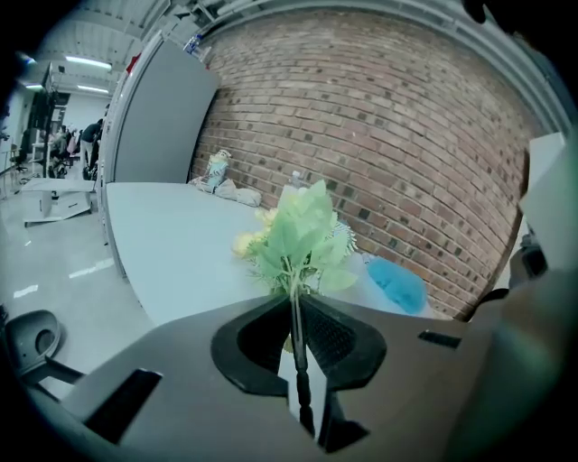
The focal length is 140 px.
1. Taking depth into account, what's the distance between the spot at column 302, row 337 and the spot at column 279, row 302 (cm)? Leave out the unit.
4.1
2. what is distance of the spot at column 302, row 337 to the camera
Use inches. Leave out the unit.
3.7
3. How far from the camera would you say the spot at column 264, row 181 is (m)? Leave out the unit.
0.659
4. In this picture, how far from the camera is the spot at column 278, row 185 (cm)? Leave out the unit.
63.8
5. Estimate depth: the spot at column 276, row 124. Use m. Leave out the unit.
0.581
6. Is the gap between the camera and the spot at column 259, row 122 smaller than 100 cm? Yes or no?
Yes.
